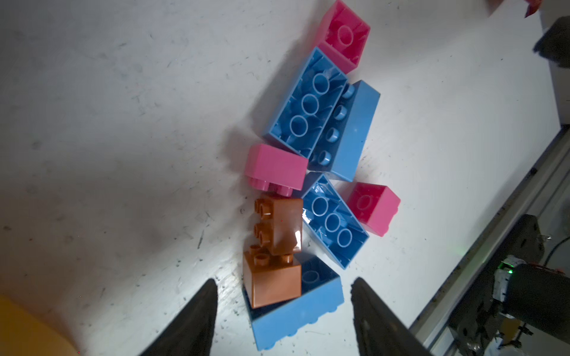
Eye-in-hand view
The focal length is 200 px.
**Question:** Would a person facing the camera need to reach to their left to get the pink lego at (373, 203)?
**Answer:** Yes

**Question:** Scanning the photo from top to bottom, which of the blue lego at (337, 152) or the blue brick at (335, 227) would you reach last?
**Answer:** The blue brick

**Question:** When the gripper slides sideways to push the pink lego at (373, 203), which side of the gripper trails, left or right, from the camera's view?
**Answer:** Left

